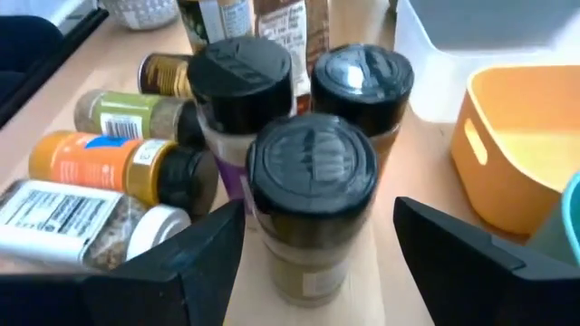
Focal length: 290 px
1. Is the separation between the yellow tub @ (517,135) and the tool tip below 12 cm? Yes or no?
no
